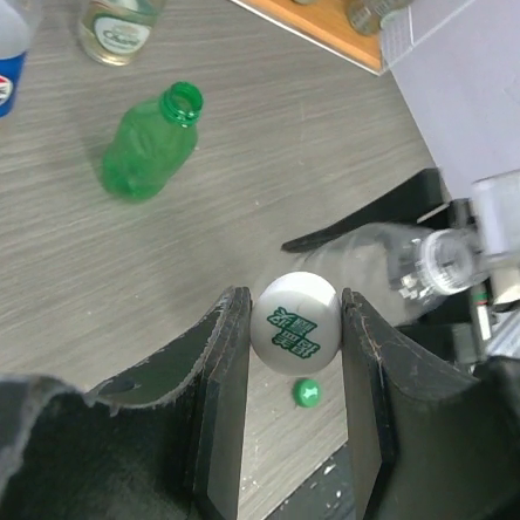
(1) Not the length, the width: how wide is the green bottle @ [157, 132]? Round it.
Solution: 2 in
(2) I'd like to know the distance between the green bottle @ [157, 132] and the small round white plastic cap @ [295, 323]. Round it.
Solution: 10 in
(3) Say which is more distant from the camera: the green bottle @ [157, 132] or the small round white plastic cap @ [295, 323].
Solution: the green bottle
